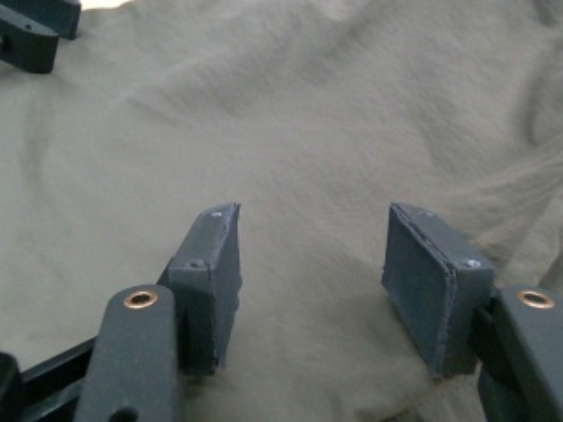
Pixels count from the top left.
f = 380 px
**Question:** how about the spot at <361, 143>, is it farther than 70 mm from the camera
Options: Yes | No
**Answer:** Yes

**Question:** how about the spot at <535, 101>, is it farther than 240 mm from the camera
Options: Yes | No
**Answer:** No

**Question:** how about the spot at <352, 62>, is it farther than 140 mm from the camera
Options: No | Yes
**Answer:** Yes

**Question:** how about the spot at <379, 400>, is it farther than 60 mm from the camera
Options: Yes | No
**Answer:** Yes

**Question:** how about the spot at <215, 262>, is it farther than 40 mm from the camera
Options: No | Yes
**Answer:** Yes

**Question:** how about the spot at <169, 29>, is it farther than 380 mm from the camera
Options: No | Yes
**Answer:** No

